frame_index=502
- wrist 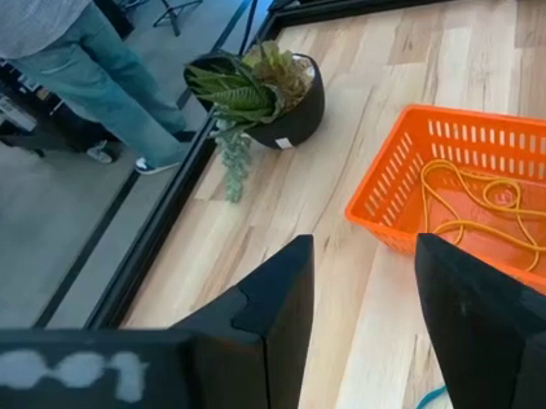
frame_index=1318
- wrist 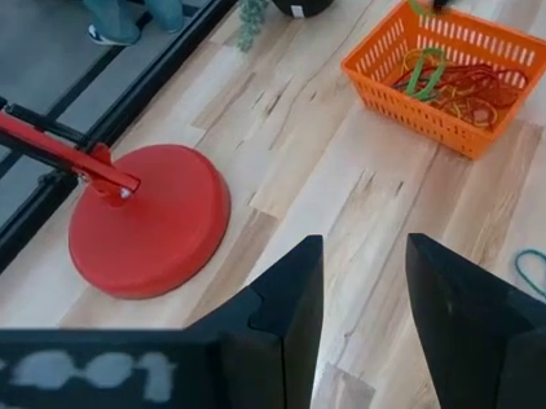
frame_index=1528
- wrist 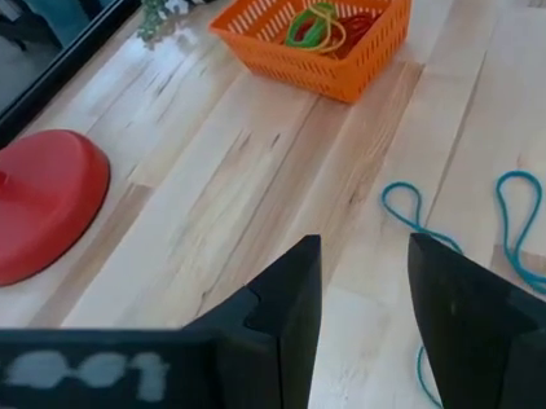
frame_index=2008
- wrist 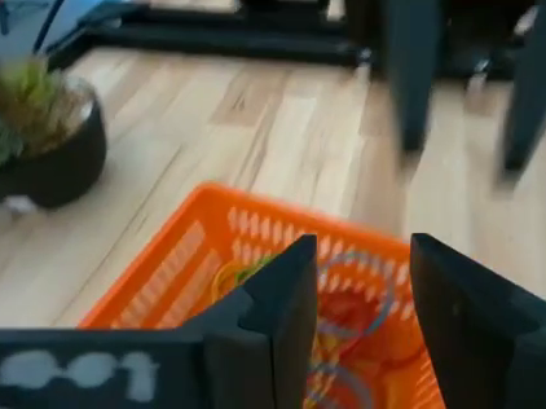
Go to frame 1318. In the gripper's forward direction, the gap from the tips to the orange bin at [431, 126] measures 26 centimetres.
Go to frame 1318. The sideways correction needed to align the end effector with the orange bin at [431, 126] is 8 centimetres to the right.
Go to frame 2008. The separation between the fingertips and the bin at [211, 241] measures 15 centimetres.
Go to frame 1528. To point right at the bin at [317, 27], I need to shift 2 centimetres to the left and 6 centimetres up.
